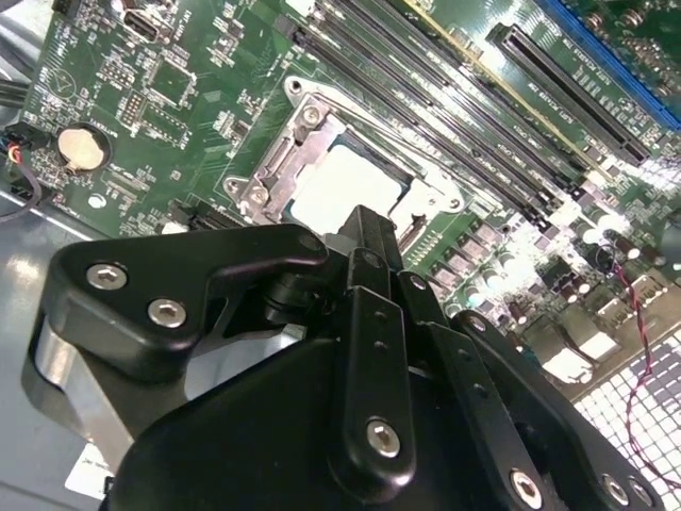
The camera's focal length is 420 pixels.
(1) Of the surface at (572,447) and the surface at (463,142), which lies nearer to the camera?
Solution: surface at (572,447)
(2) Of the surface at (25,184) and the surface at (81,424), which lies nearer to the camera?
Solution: surface at (81,424)
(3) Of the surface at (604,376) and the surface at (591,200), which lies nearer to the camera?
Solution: surface at (591,200)
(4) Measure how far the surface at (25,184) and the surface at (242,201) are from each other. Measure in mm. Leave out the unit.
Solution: 105
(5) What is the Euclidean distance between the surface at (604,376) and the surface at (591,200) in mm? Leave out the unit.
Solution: 99
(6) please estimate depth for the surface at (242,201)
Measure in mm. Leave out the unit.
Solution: 208
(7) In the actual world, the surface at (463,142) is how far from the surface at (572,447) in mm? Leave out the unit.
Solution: 145
